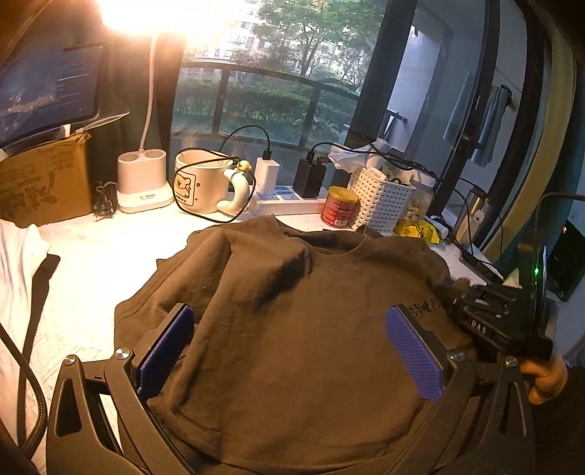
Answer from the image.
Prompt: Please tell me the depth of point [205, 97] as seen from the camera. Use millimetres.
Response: 349 millimetres

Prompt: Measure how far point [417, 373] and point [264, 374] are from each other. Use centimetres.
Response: 13.6 centimetres

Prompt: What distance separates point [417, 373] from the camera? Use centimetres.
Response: 6.8 centimetres

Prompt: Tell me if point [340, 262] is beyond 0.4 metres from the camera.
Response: No

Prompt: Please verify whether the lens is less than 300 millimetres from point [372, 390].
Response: Yes

